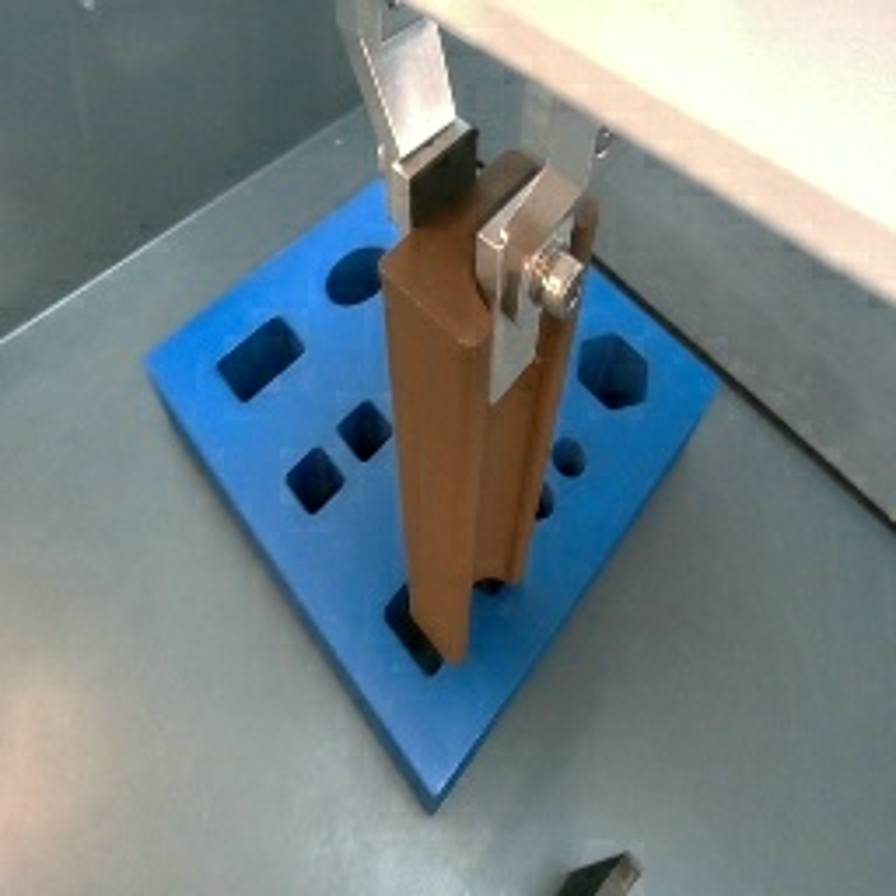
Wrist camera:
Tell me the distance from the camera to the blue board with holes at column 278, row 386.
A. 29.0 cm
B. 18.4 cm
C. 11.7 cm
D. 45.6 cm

A

